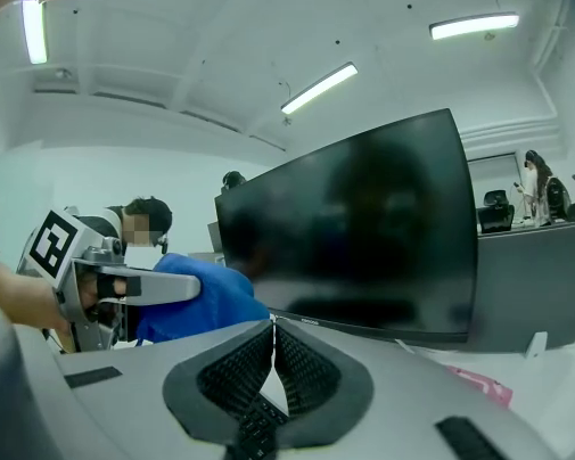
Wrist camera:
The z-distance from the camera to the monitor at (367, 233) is 269 mm.
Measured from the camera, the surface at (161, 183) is 1932 mm away.
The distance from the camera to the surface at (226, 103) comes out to 2381 mm.
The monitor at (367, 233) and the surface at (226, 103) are 3207 mm apart.
